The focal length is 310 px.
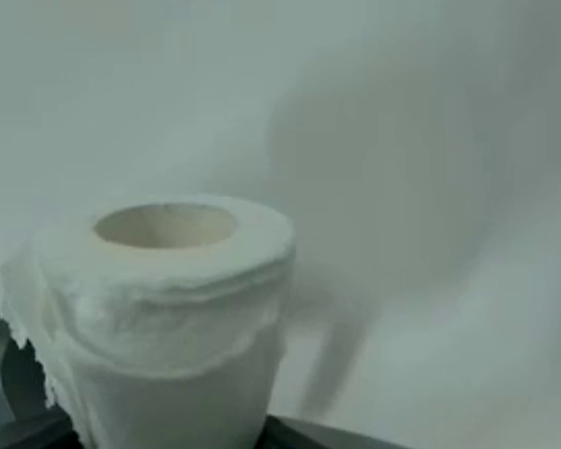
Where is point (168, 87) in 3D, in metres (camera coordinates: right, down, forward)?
(-0.050, -0.068, 0.140)

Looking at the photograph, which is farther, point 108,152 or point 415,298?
point 415,298

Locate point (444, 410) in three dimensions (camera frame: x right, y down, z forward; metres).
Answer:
(0.145, 0.145, 0.236)

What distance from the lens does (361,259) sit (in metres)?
0.185

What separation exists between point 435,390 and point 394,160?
178 millimetres

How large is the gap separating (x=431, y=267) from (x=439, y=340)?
60 millimetres

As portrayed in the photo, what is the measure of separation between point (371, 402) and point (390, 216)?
14.4 centimetres

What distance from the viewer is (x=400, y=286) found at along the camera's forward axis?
0.641 feet

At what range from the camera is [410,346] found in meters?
0.213

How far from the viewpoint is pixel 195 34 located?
135mm

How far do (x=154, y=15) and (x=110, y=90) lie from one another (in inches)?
1.66

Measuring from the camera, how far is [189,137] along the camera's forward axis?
0.492ft

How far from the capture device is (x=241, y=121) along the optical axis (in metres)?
0.151

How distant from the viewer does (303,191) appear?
0.549 feet

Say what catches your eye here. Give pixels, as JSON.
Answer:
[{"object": "new toilet paper roll", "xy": [164, 344]}]

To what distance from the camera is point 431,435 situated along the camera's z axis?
0.248m

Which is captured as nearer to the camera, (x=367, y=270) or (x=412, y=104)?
(x=412, y=104)
